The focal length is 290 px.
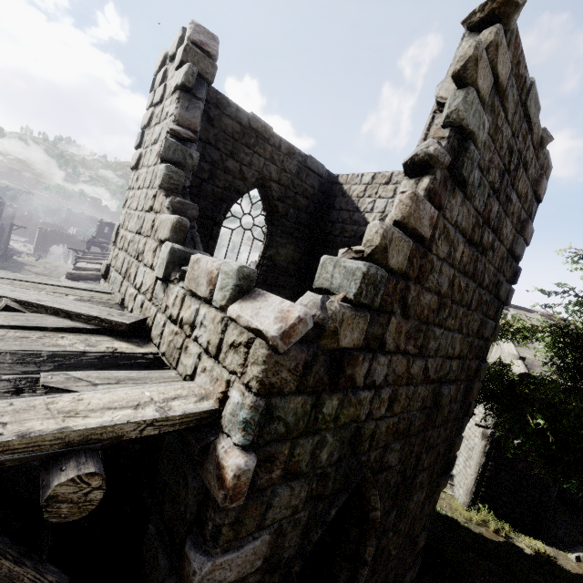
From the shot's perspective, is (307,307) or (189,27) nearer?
(307,307)

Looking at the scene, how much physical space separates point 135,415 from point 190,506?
951 mm

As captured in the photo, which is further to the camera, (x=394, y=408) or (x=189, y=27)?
(x=189, y=27)

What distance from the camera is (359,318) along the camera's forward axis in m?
2.62

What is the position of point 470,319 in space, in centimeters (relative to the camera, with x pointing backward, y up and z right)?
(-483, -46, 296)

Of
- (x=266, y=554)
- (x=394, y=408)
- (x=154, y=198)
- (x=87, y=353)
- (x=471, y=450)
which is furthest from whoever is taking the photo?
(x=471, y=450)

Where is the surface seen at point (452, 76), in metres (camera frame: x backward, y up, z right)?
(-2.98, 2.20, 1.64)

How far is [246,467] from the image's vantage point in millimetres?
2111

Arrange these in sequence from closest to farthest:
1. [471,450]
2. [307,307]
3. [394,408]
[307,307], [394,408], [471,450]

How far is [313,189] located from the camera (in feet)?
30.5

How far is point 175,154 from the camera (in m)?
4.74

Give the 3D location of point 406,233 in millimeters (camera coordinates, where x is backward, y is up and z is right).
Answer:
(-2916, 579, 1153)

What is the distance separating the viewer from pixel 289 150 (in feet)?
27.4

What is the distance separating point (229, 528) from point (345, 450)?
1.40 m

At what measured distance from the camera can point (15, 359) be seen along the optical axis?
2.49 metres

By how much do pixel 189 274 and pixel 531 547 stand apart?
17.0m

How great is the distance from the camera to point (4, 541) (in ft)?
5.81

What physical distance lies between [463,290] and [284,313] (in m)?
3.33

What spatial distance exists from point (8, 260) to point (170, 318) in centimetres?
4734

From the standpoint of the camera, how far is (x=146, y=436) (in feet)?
11.0

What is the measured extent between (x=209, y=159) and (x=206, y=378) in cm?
598

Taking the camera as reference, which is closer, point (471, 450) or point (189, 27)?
point (189, 27)

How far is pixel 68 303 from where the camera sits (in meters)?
3.78
